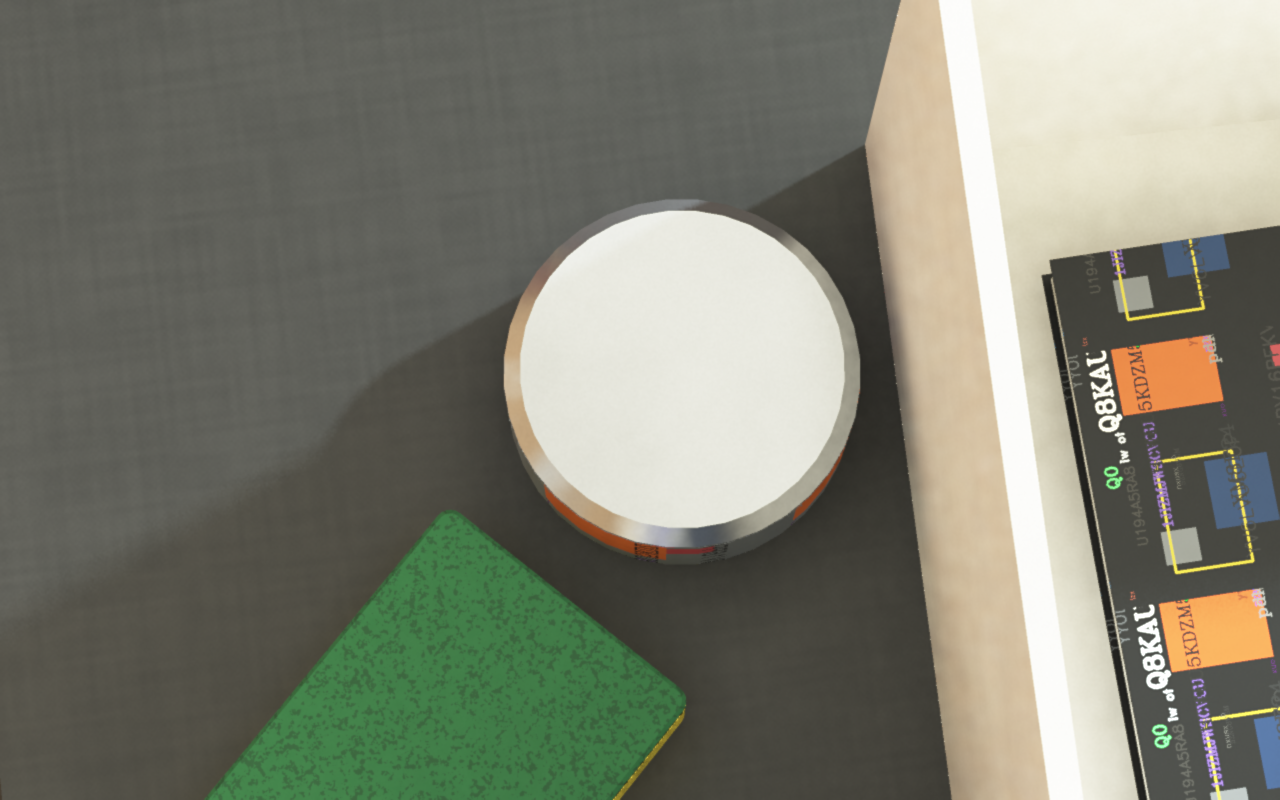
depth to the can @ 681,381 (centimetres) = 73.7
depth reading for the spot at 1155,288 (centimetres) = 75.7
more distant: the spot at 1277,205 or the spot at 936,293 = spot at 1277,205
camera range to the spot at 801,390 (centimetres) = 73.6
